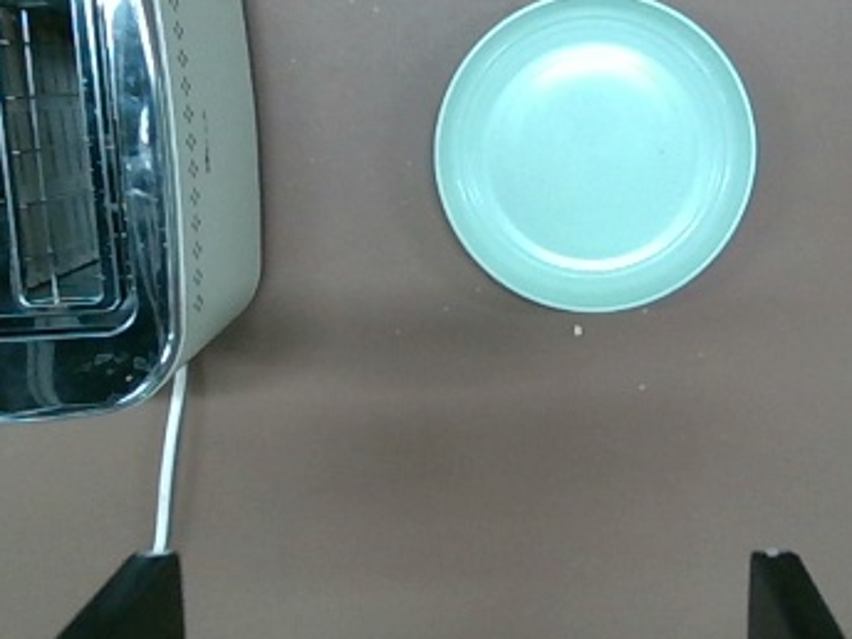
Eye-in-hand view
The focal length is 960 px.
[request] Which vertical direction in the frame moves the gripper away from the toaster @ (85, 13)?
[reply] Down
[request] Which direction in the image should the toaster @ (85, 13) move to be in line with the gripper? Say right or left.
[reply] Right
